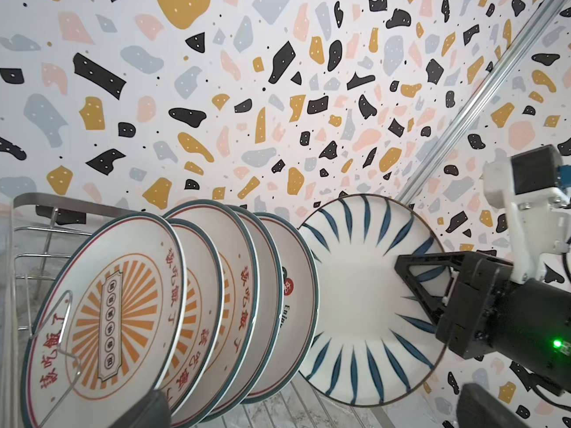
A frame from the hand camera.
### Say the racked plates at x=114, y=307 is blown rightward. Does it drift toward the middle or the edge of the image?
the middle

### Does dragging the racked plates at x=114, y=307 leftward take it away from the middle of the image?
yes

